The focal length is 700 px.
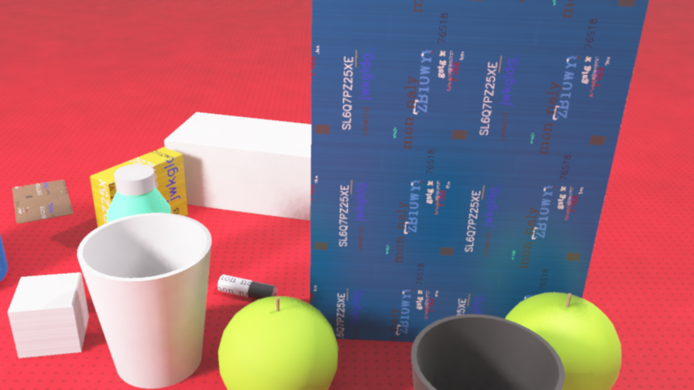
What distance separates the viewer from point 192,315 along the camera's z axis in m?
0.487

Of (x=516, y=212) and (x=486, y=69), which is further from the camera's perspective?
(x=516, y=212)

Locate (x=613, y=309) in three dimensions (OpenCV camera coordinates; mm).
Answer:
(230, 99, 605)

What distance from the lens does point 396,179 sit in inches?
19.35

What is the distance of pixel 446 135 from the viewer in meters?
0.475

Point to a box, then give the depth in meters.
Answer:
(245, 164), 0.712 meters

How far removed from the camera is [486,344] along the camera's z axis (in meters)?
0.437

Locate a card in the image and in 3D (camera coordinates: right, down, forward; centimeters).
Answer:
[41,201], at (-32.4, 0.7, 74.5)

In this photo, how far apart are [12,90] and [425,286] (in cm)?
79.8

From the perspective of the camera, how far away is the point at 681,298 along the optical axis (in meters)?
0.623

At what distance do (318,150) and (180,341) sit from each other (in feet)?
0.539

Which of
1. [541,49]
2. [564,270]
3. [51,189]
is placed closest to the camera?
[541,49]

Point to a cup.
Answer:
[150,307]

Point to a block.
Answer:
[49, 315]

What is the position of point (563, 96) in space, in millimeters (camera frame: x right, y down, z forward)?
(142, -65, 460)

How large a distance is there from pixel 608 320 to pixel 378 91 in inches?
8.73

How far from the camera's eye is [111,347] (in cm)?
49.6

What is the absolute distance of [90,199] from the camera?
2.475 ft

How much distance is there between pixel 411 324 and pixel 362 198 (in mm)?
118

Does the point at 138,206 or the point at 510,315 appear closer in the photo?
the point at 510,315

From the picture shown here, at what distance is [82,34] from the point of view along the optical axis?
52.75 inches
